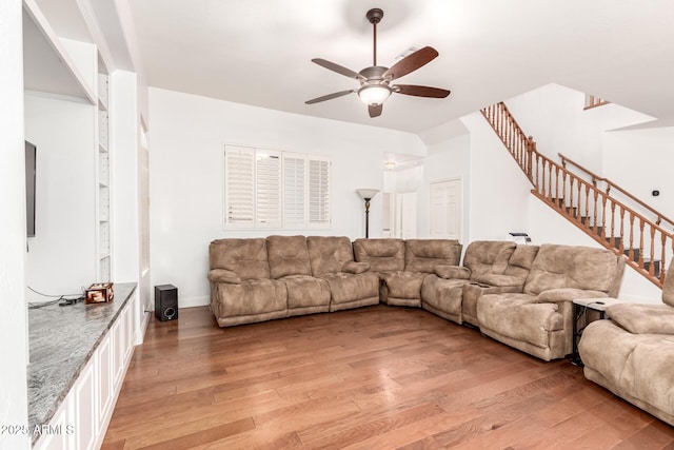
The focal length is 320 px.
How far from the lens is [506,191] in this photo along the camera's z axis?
6.11m

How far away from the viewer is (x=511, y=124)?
253 inches

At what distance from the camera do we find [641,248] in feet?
15.3

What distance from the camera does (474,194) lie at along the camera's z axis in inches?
226

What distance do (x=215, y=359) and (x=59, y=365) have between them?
158cm

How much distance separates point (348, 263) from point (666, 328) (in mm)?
3346

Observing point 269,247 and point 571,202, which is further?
point 571,202

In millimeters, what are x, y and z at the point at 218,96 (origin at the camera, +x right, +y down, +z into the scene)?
(-1678, -1819, 4594)

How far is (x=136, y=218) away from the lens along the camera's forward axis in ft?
9.73

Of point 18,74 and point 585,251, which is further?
point 585,251

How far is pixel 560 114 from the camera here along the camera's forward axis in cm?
710

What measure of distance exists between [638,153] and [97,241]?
8.23 metres

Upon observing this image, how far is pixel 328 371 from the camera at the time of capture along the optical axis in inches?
102

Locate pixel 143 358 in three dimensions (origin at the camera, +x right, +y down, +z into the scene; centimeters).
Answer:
(-164, 114, 276)

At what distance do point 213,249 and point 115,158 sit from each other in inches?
61.8

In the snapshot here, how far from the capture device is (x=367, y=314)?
4.21 meters

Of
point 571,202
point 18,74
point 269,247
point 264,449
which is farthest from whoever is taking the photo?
point 571,202

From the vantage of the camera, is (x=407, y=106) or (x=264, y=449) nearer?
(x=264, y=449)

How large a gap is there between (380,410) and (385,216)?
22.4 ft

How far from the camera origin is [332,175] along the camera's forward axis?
5.68 metres

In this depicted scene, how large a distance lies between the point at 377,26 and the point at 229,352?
3230 millimetres

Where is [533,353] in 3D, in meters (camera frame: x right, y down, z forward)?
(1.71, 1.12, 2.83)

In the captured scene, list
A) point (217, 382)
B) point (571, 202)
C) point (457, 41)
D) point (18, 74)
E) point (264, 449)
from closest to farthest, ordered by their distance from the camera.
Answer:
point (18, 74) → point (264, 449) → point (217, 382) → point (457, 41) → point (571, 202)
